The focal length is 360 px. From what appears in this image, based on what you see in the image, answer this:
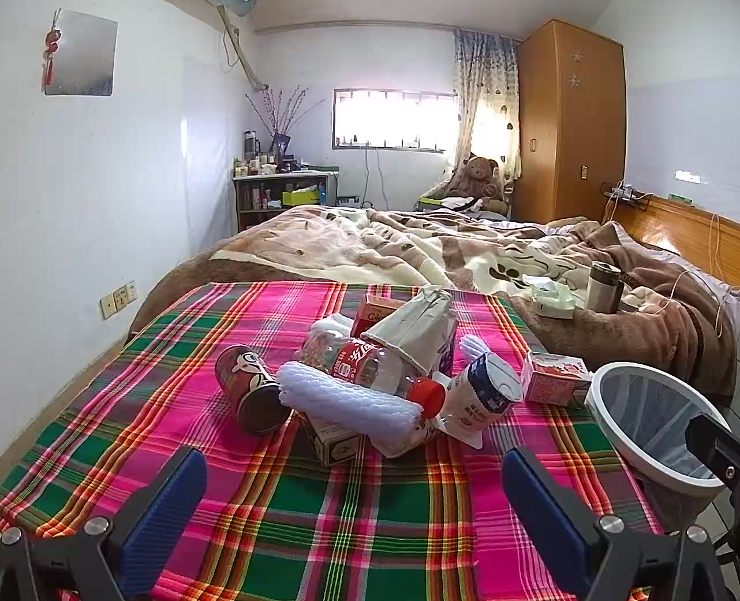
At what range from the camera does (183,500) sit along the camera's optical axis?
80 mm

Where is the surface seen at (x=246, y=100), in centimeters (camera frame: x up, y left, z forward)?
(162.0, 94.6, 238.2)

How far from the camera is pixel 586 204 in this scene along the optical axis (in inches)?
76.84

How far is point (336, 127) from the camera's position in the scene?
2.656 metres

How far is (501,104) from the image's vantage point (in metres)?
2.390

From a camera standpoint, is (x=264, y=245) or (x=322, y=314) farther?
(x=264, y=245)

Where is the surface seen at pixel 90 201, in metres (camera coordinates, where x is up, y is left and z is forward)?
(0.442, 1.093, 1.051)

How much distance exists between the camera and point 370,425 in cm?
24.0

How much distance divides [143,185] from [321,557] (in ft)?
5.769

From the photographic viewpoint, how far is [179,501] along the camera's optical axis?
77 mm

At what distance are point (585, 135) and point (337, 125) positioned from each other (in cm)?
186.1

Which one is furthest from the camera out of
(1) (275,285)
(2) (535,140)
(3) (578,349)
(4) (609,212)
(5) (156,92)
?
(2) (535,140)

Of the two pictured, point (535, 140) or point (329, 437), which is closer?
point (329, 437)

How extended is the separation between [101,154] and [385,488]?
158.0 cm

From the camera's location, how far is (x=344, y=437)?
25.2cm

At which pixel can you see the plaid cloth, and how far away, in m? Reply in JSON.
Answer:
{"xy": [337, 519], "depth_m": 0.204}

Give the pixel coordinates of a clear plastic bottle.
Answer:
(366, 366)

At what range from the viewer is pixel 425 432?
26.1 centimetres

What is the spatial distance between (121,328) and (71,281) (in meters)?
0.363
